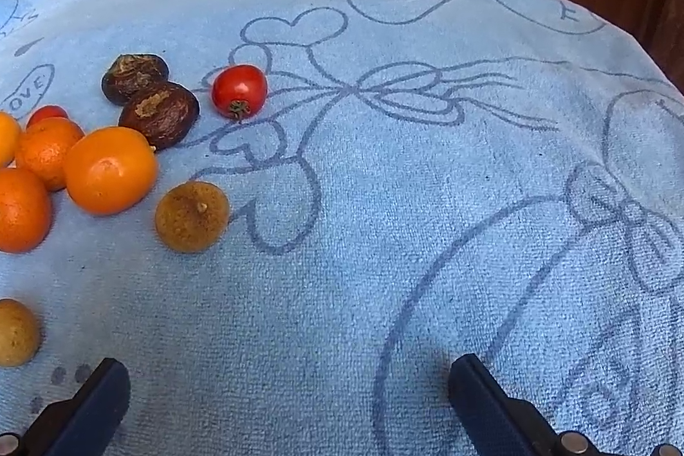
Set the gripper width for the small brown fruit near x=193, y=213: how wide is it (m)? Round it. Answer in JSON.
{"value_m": 0.03}
